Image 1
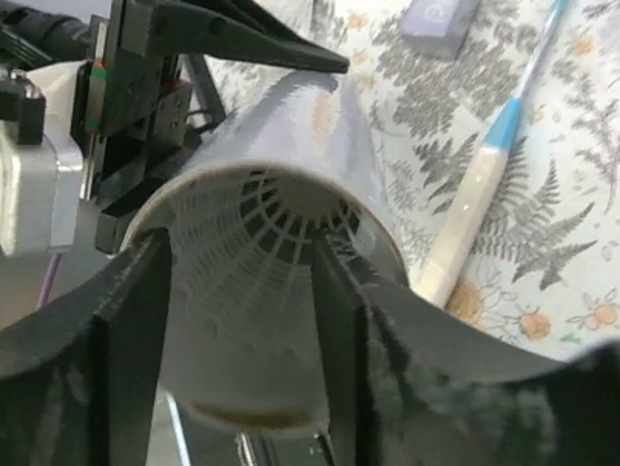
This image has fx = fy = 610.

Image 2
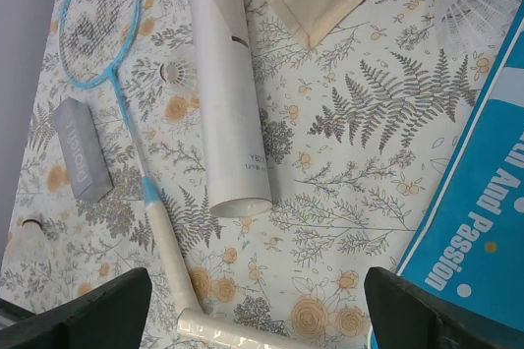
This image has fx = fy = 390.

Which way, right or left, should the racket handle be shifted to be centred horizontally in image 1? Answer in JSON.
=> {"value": "left"}
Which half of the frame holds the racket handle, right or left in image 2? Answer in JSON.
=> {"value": "left"}
